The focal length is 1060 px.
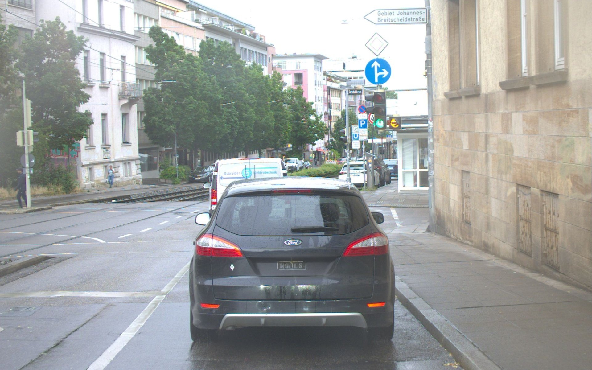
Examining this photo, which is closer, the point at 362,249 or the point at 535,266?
the point at 362,249

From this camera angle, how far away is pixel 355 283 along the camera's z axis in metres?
8.45

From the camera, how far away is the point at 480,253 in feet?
56.6

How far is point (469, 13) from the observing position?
65.6 ft

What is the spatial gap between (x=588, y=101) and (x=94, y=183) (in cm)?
6142

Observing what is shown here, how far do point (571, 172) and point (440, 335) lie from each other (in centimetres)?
346

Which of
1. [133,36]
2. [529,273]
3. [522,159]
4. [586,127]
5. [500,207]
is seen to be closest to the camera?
[586,127]

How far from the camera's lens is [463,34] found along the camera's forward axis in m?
20.1

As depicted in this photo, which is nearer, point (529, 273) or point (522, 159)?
point (529, 273)

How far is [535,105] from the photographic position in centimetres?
1407

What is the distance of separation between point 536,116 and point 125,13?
6636 centimetres

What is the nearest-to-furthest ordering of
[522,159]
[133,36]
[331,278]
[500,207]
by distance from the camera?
[331,278], [522,159], [500,207], [133,36]

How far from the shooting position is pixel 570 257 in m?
12.5

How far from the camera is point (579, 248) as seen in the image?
476 inches

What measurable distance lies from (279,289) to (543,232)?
6448 millimetres

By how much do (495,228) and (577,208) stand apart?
16.5 ft

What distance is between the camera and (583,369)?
292 inches

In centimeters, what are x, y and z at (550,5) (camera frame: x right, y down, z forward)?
(320, -218, 1320)

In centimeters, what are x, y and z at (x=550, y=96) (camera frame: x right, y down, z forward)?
(319, -105, 1314)

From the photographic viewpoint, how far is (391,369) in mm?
8462

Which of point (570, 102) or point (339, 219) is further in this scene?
point (570, 102)

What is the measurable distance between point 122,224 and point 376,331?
24.2 meters

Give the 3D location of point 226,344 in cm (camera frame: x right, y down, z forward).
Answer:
(-53, 129, 840)
